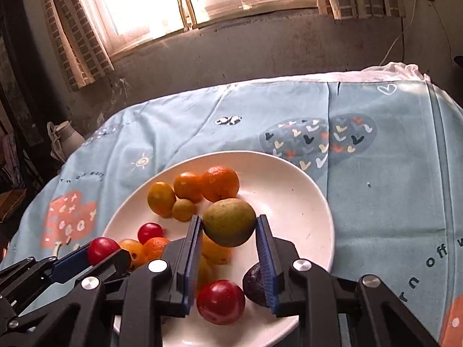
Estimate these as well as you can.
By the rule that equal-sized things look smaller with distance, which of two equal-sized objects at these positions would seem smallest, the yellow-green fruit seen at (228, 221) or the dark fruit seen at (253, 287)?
the dark fruit
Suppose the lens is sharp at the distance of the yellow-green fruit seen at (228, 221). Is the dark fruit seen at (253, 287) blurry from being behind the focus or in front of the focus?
behind the focus
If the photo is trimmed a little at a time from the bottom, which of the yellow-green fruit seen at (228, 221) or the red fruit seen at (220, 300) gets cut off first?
the red fruit
